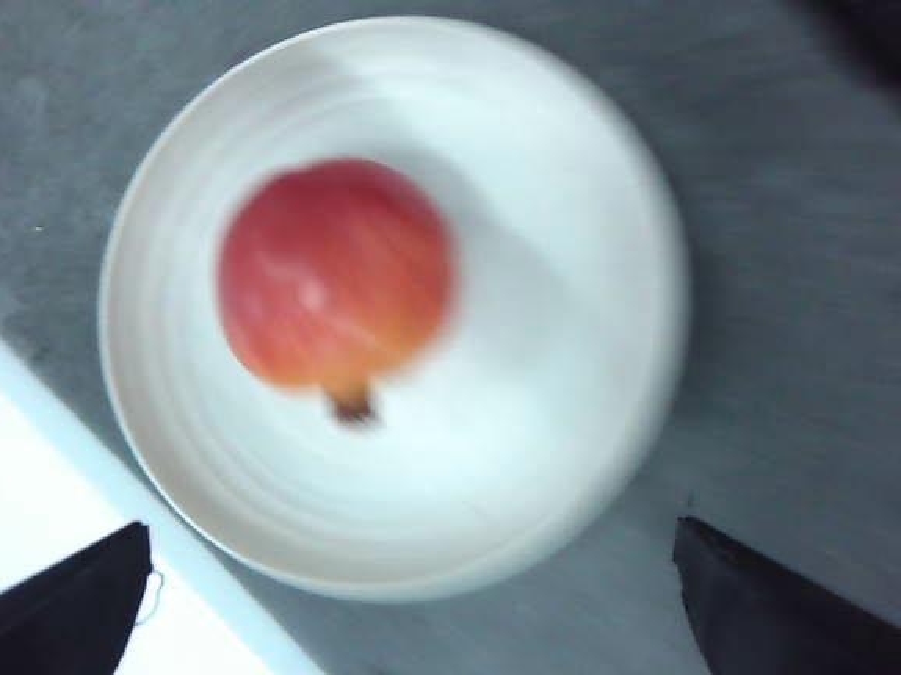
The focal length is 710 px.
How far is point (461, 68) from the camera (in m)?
0.230
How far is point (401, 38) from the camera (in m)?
0.227
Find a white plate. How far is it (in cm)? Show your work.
Location: (513, 431)
Endpoints: (101, 308), (685, 308)
Size in pixels = 685 − 101 = 584 px
True size ≈ 20.6 cm
Depth = focal length × true size ÷ size in pixels = 710 × 20.6 ÷ 584 = 25.0 cm
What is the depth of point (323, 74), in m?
0.237
